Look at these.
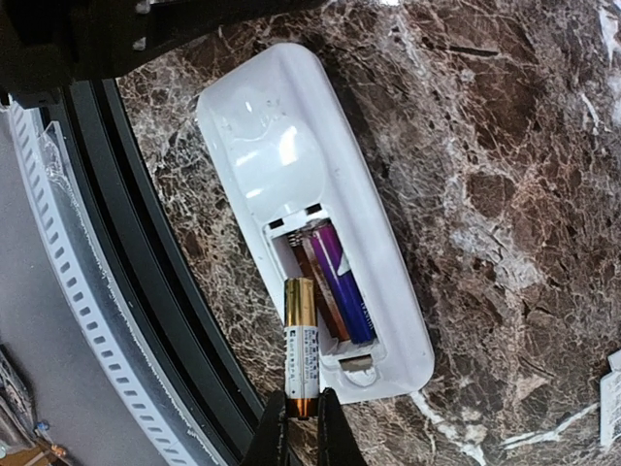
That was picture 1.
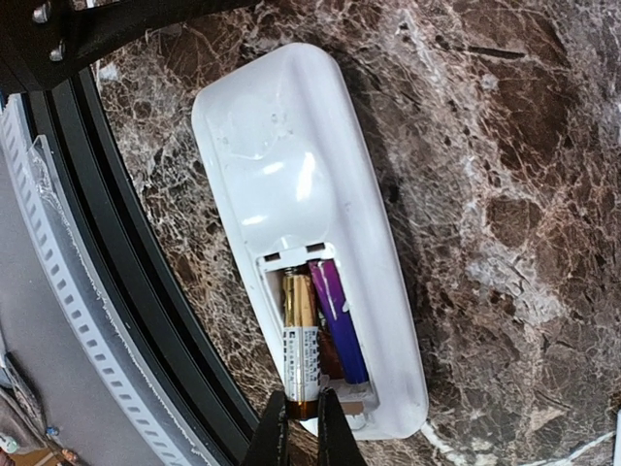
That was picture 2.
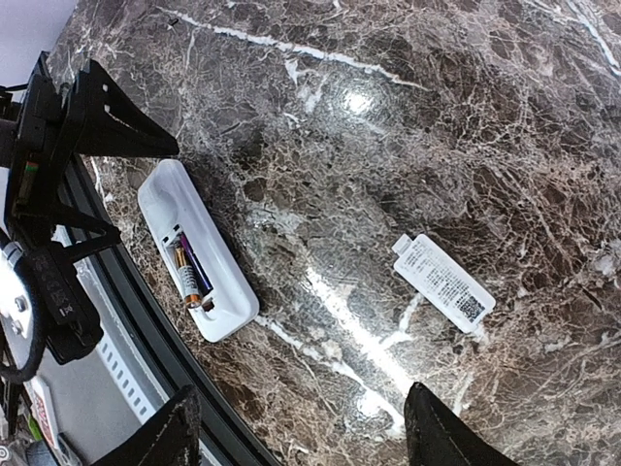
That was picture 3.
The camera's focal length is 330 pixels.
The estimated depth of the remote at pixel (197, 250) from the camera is 20.5 centimetres.
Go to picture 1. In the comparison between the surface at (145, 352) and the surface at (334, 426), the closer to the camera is the surface at (334, 426).
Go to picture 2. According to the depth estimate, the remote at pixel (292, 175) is 8.4 centimetres from the camera.
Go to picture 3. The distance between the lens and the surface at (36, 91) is 12.6 centimetres.
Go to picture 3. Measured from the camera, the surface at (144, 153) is 16.9 centimetres away.
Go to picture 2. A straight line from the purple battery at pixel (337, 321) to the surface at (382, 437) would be 5.0 centimetres long.
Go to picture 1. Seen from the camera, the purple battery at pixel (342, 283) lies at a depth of 10.5 centimetres.
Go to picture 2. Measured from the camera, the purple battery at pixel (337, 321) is 9.2 centimetres away.
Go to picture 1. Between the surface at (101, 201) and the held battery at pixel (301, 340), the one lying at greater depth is the surface at (101, 201).
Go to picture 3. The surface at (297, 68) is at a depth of 19.7 centimetres.
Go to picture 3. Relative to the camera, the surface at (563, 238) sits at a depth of 13.4 centimetres.
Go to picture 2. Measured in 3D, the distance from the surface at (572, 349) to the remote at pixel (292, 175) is 11.2 centimetres.
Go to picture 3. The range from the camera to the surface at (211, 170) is 22.6 centimetres.
